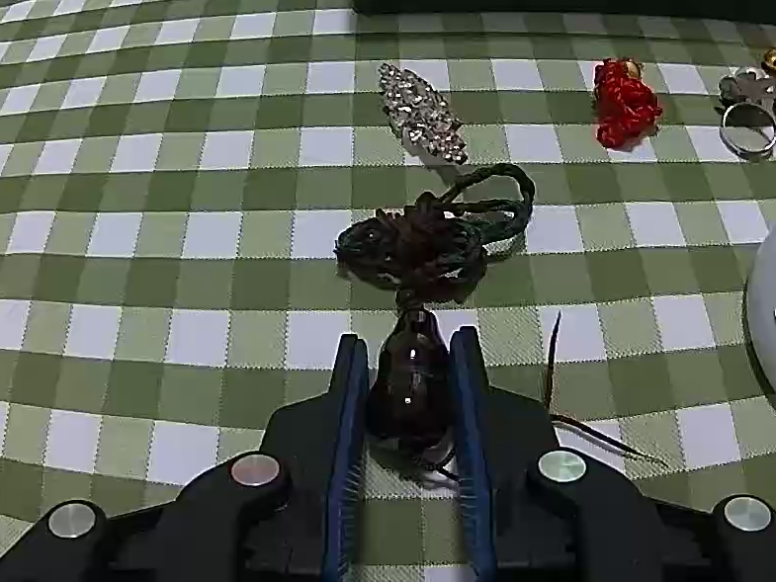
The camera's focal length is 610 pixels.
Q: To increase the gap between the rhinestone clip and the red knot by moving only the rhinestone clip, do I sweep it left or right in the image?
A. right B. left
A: B.
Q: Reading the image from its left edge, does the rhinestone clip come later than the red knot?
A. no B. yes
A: A.
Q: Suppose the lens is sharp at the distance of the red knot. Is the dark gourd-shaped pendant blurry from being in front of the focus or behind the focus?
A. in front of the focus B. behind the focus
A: A.
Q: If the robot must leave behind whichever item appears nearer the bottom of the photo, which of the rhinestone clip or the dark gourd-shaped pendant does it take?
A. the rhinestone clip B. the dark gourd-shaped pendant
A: A.
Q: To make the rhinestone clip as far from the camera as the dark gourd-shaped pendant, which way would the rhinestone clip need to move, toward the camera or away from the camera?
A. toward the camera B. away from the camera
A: A.
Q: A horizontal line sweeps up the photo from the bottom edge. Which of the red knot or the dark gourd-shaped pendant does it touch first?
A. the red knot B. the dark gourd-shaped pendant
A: B.
